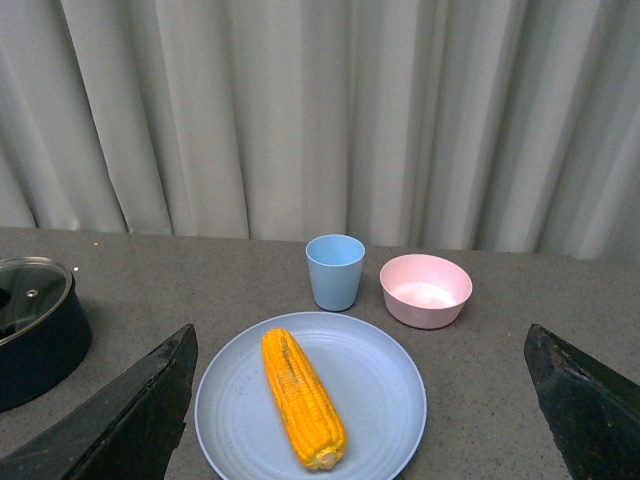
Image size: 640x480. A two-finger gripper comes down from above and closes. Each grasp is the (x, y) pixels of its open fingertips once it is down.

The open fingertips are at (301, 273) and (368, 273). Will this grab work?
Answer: Yes

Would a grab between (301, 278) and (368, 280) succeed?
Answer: Yes

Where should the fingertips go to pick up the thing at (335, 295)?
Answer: [[301, 278], [367, 281]]

